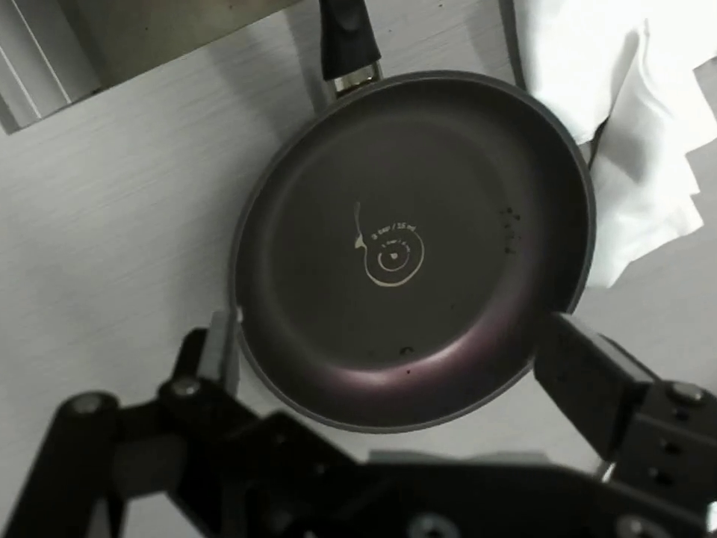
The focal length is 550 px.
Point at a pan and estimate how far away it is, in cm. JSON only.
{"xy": [413, 249], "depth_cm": 50.4}
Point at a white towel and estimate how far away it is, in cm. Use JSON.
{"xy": [612, 51], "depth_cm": 45.5}
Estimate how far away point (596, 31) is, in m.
0.445
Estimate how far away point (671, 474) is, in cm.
8.6
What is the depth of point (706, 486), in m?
0.084
